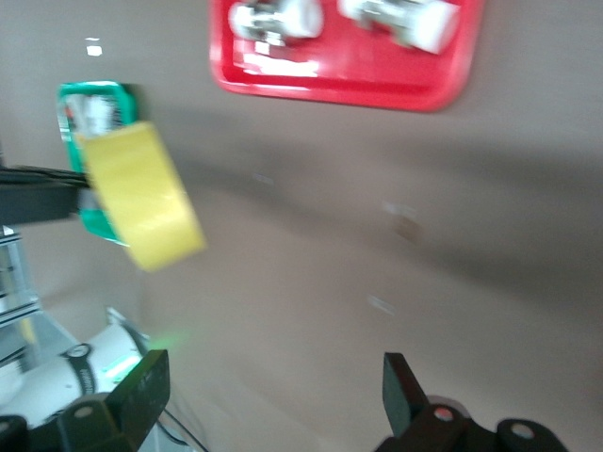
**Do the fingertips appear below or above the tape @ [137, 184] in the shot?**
below

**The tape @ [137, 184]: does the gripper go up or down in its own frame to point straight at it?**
up

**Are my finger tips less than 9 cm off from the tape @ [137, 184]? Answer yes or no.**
no

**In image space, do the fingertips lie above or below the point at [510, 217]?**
below

